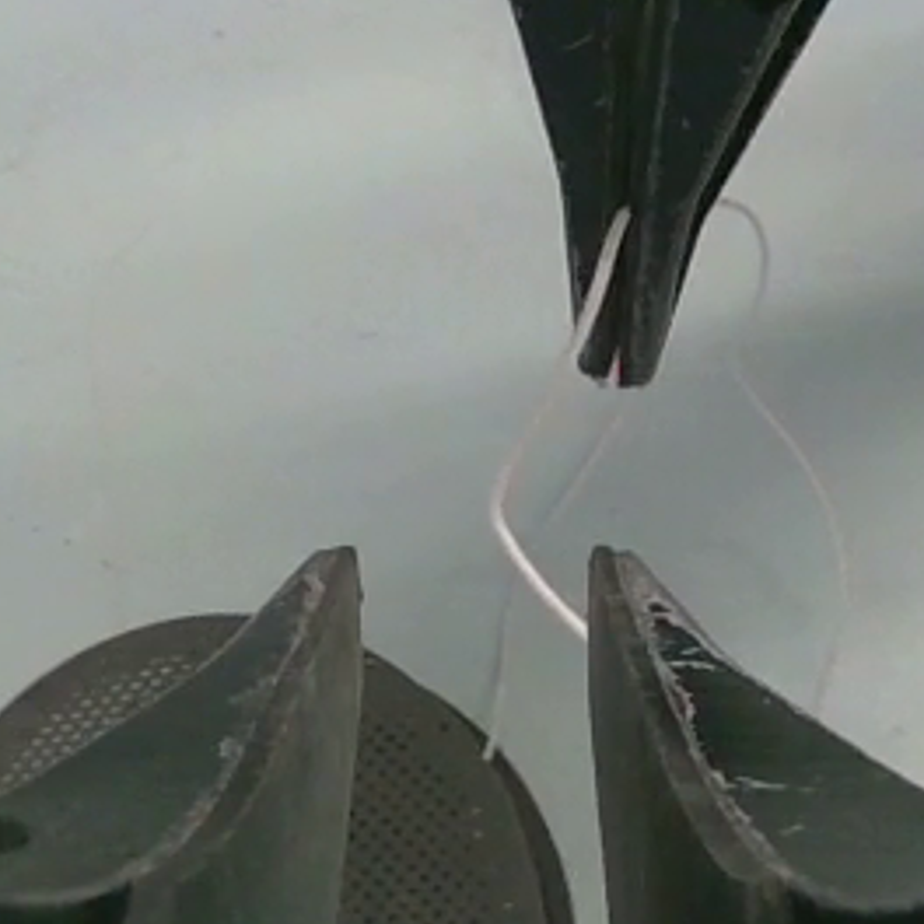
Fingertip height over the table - 309 mm
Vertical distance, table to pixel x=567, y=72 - 293 mm
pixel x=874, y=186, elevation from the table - 0 mm
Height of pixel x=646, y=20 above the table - 297 mm
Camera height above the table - 452 mm
